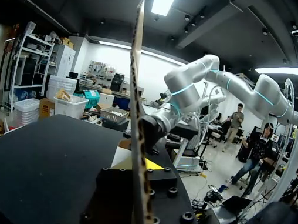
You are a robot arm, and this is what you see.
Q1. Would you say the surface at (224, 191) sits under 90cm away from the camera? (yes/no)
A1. no

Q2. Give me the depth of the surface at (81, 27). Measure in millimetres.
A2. 3535mm

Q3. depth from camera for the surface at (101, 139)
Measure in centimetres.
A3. 52.6cm

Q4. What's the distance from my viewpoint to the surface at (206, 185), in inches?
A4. 58.8in

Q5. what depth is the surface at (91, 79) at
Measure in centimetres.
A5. 451.0cm

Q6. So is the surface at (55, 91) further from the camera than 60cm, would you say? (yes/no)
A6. yes

